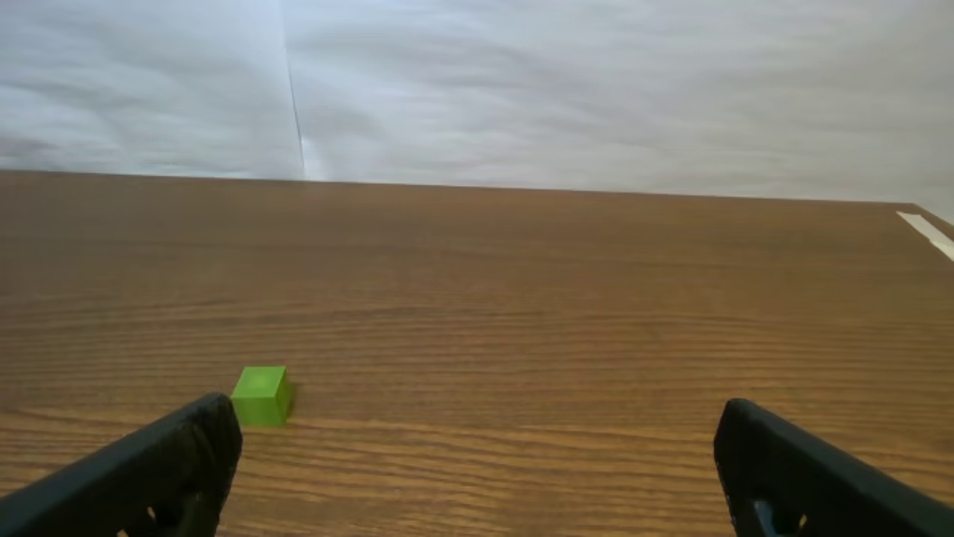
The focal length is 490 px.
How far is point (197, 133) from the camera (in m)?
0.612
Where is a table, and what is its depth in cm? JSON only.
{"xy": [598, 299], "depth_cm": 43.2}
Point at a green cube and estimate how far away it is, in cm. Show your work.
Position in the image: (263, 396)
Endpoints: (260, 367), (262, 425)
Span in the image = √((262 − 260)² + (425 − 367)²) = 58 px
Physical span ≈ 3.7 cm
Depth = focal length × physical span ÷ span in the image = 490 × 3.7 ÷ 58 = 31.3 cm
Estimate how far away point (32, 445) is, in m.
0.288
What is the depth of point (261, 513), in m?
0.256
